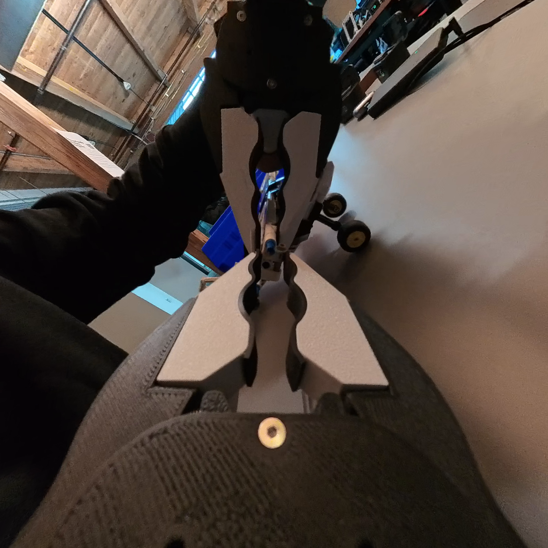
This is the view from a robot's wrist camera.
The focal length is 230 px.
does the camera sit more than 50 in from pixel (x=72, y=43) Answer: Yes.
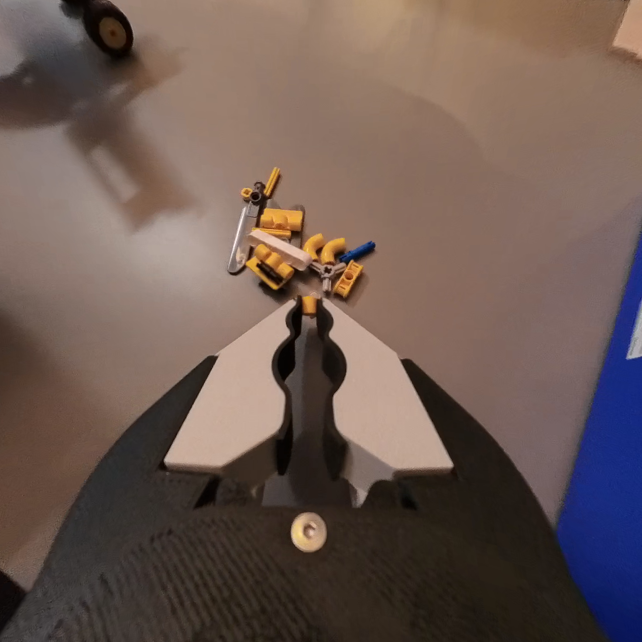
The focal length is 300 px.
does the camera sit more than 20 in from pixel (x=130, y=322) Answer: No.
